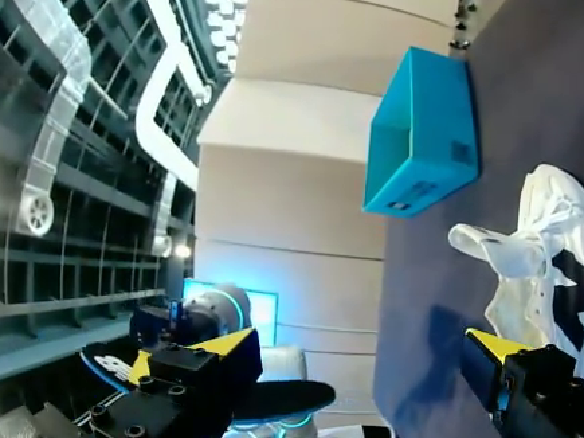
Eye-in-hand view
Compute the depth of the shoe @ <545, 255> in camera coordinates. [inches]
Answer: About 6.8 inches from the camera.
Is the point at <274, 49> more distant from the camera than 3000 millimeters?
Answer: No
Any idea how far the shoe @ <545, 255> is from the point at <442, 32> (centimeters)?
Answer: About 254.9 centimeters apart.
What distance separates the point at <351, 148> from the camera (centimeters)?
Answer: The depth is 183.5 centimeters.
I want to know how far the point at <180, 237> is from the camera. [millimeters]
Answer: Roughly 6566 millimeters from the viewpoint.
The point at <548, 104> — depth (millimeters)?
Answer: Depth: 246 millimeters.
